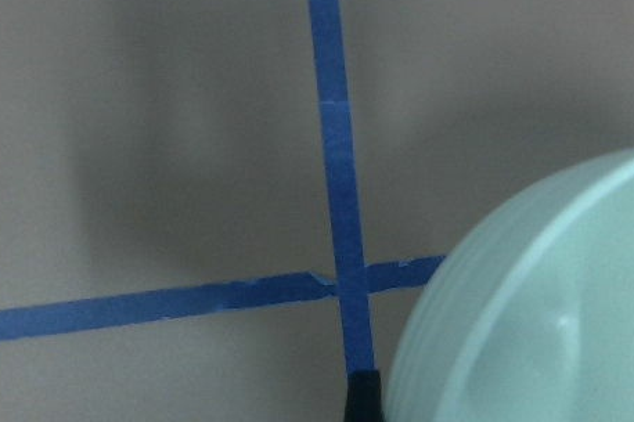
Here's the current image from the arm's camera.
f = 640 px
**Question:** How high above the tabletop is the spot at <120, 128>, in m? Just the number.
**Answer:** 0.000

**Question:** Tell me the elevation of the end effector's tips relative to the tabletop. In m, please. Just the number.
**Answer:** 0.056

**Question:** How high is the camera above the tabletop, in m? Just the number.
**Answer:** 0.209

